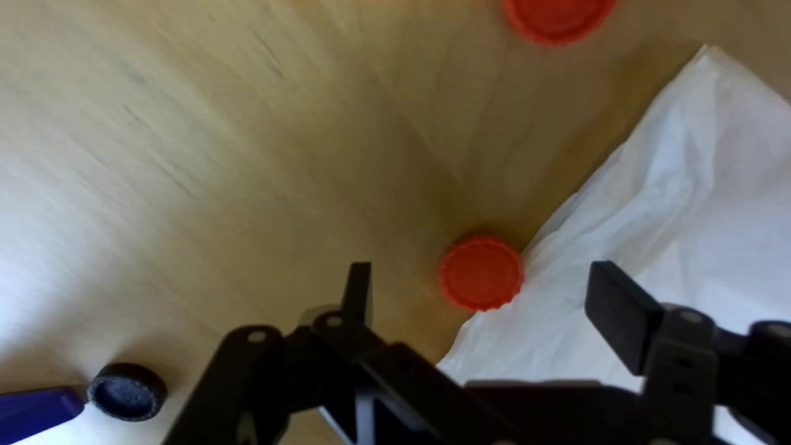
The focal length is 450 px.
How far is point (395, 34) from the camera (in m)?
0.14
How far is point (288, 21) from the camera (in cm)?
13.5
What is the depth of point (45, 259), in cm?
17.5
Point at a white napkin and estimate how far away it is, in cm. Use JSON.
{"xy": [710, 216], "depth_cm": 16.8}
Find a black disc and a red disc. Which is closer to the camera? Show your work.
Black disc: pixel (127, 392), depth: about 20.6 cm
Red disc: pixel (482, 272), depth: about 17.4 cm
Depths: 17.4 < 20.6
Closer to the camera: red disc
